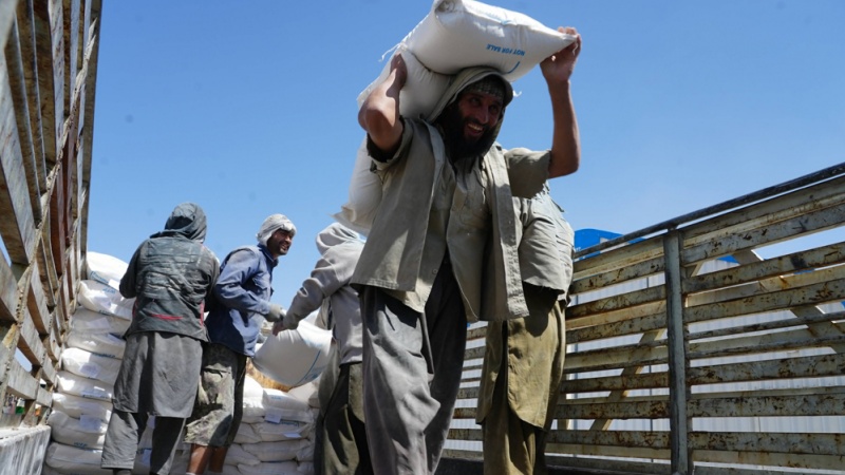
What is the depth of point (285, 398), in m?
6.04
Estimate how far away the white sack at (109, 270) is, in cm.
599.2
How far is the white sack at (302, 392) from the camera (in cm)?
634.0
